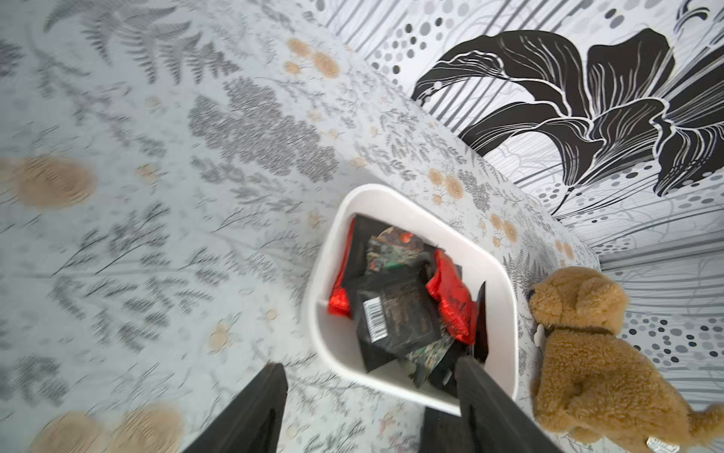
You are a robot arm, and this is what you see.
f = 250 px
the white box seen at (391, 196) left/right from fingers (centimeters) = 2.7 to the right
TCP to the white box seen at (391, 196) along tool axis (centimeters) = 18.4
